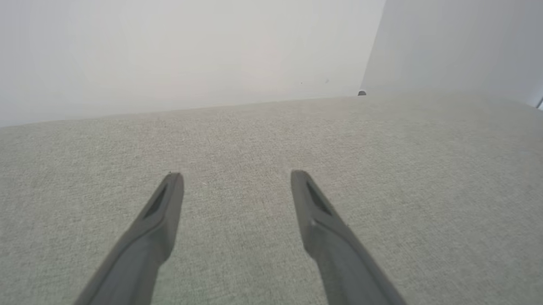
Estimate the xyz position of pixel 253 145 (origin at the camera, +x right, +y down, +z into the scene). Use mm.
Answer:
(-18, -8, 271)

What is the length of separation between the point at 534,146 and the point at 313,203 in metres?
0.389

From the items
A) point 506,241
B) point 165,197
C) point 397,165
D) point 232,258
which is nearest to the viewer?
point 165,197

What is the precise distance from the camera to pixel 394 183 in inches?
9.65

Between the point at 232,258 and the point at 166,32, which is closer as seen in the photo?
the point at 232,258

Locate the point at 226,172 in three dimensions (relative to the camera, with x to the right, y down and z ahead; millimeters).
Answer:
(-38, 17, 233)

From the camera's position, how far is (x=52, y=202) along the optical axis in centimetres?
18.9

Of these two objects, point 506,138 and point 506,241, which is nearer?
point 506,241

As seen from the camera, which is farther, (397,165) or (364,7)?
(364,7)

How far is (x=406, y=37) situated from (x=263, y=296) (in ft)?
2.261

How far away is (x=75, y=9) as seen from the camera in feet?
1.269

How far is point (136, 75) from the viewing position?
0.483 metres

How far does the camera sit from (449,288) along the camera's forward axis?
0.577 feet

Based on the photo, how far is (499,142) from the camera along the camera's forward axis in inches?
13.18

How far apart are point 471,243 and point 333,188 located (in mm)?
100

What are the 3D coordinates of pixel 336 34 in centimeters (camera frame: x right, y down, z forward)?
(14.4, -26.2, 59.6)

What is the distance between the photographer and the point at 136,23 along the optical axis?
1.425 ft

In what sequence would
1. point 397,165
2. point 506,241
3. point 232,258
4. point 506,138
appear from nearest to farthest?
1. point 232,258
2. point 506,241
3. point 397,165
4. point 506,138

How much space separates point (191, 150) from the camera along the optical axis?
255 millimetres

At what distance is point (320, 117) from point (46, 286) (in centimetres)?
29.7

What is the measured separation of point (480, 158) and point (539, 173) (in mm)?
58

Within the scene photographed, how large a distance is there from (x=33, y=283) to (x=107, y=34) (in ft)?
1.403

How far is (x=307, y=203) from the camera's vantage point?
0.286ft
